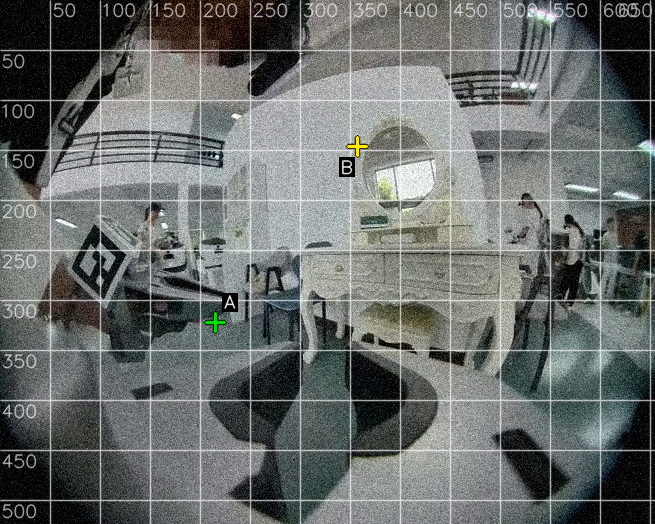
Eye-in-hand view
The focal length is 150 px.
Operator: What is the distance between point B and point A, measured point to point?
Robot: Point B and point A sit about 205.7 cm from each other.
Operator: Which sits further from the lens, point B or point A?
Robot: In terms of distance to the camera, between point A and point B the larger belongs to point A.
